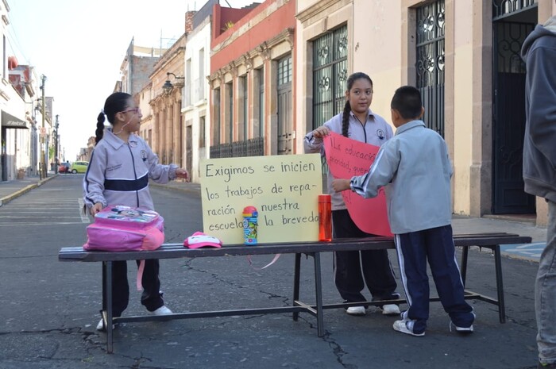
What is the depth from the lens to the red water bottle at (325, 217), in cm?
461.7
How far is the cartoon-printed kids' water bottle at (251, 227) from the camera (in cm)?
439.1
